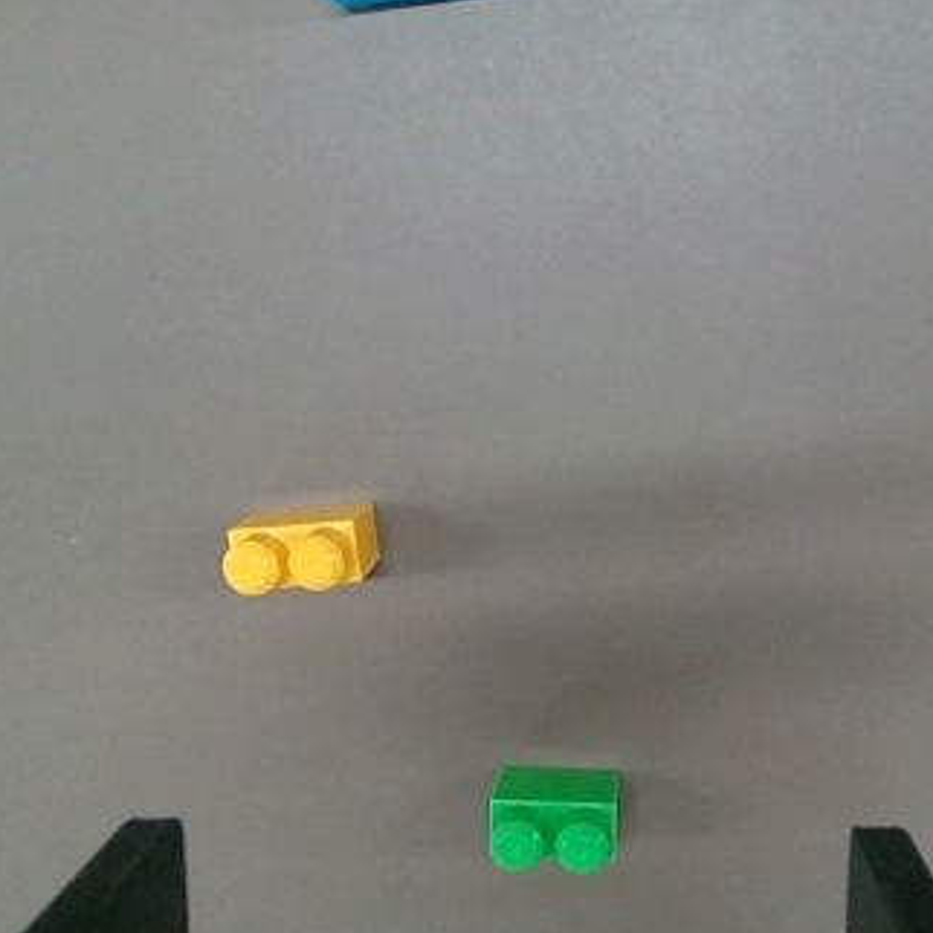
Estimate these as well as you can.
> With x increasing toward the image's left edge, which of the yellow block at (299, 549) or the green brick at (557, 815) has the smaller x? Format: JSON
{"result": "the green brick"}
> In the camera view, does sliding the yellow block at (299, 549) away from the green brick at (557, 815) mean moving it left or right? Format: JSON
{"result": "left"}
